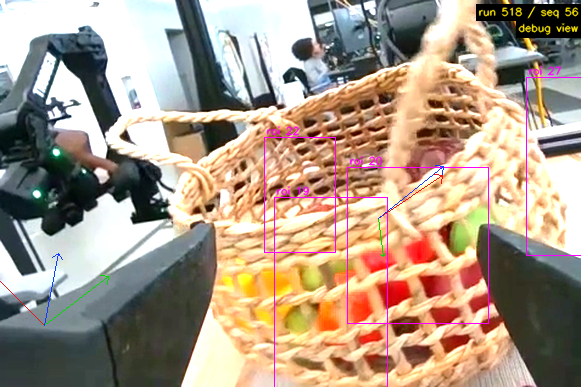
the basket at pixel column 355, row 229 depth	0.187 metres
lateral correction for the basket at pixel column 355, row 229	right 0.007 metres
